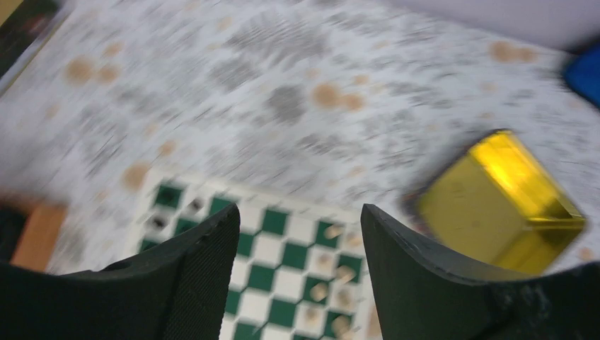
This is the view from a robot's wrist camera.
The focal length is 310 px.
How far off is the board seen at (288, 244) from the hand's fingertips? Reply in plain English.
Estimated at 10.7 inches.

